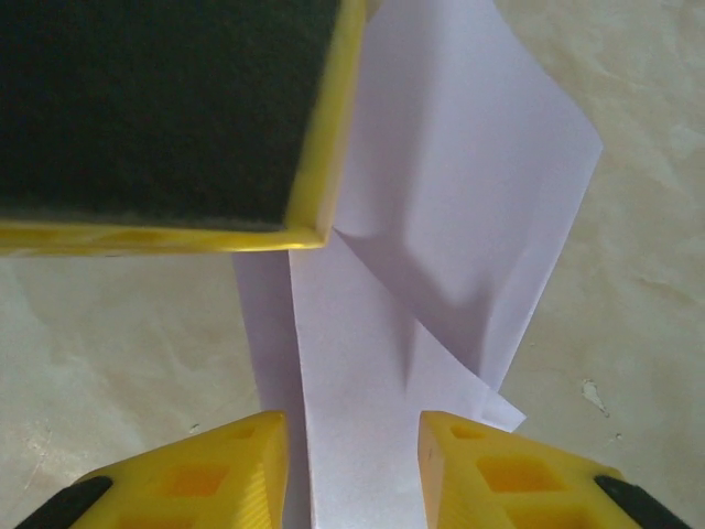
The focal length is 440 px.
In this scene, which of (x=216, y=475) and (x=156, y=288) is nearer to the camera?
(x=216, y=475)

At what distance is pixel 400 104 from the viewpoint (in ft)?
0.507

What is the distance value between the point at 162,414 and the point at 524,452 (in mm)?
100

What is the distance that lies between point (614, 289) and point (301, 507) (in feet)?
0.407

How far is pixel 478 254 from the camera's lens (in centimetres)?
14.5

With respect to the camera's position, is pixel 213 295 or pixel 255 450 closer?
pixel 255 450

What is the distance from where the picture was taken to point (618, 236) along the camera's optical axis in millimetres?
153

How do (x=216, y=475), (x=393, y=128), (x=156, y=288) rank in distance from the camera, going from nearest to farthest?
(x=216, y=475)
(x=156, y=288)
(x=393, y=128)

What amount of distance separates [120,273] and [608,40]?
0.658 feet

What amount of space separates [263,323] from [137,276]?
0.136ft

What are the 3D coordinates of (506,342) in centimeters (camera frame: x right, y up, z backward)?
(5.0, -2.4, -14.0)

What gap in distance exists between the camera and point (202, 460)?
0.070 metres

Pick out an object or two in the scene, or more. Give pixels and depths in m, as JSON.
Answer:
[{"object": "paper", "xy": [441, 187], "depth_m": 0.149}]

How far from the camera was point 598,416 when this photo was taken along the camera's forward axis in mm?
138

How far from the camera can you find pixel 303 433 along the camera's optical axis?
0.127m

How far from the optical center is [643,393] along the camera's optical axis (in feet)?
0.464

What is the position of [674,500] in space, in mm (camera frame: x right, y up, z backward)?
(101, -73, -135)

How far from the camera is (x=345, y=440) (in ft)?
0.417
